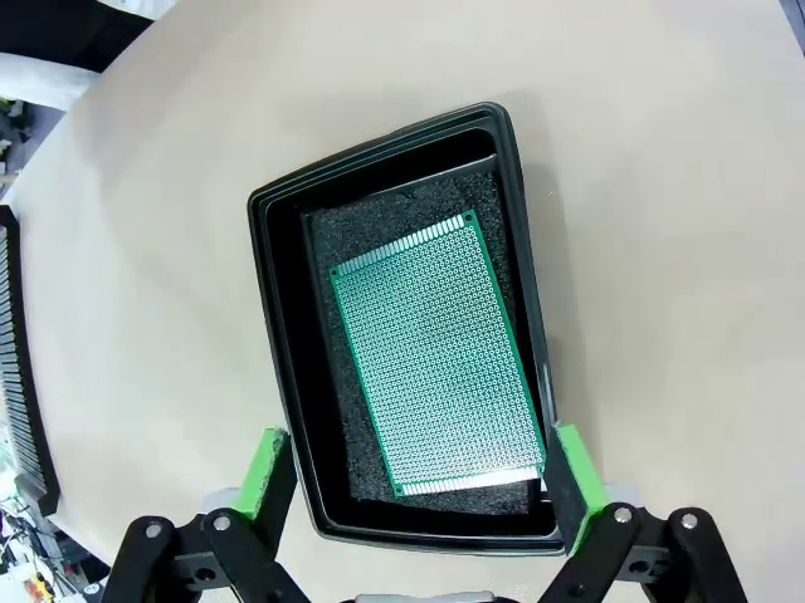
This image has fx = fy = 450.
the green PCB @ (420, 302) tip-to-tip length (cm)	12
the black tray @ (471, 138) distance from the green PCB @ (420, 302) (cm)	8
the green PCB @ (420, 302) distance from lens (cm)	21
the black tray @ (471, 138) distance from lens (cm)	18
